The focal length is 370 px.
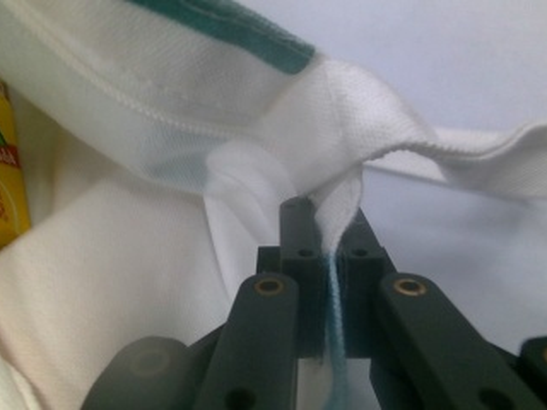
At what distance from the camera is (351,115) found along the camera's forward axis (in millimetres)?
93

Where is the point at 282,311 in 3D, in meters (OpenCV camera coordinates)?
(0.002, 0.018, 0.062)

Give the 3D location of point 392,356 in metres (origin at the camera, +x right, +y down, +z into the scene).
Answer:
(0.022, 0.027, 0.067)

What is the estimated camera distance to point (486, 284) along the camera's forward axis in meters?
0.12

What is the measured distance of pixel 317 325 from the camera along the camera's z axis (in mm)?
78

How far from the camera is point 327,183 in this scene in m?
0.10

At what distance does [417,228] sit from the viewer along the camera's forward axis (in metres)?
0.13

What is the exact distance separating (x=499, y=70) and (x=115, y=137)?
168 millimetres

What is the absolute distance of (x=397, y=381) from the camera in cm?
6.4

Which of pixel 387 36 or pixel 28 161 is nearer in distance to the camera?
pixel 28 161

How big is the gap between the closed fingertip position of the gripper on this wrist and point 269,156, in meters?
0.03

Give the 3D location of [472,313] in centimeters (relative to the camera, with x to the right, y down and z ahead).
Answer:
(6.3, 3.4, 11.5)

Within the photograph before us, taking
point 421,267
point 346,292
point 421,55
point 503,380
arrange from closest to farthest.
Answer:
point 503,380, point 346,292, point 421,267, point 421,55

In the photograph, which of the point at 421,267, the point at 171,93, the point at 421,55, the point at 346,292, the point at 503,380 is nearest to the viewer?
the point at 503,380

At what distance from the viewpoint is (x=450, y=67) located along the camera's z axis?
172mm

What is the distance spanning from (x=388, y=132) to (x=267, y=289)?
48 millimetres

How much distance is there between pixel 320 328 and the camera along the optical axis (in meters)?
0.08

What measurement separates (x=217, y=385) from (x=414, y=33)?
0.19 m

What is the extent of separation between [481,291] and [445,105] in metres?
0.08

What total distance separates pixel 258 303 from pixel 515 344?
92mm

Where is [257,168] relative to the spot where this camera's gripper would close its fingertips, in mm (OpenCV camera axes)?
(-17, -18, 3)

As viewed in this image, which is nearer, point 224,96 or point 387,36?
point 224,96

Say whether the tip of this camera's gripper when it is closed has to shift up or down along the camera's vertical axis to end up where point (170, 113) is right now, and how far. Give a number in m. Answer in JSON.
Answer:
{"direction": "up", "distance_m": 0.032}

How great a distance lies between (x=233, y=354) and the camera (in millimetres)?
53

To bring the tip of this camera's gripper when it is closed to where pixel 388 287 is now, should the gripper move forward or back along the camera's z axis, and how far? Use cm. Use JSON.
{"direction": "back", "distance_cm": 4.3}

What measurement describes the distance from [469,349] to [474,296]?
0.245ft

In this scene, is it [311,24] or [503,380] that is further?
[311,24]
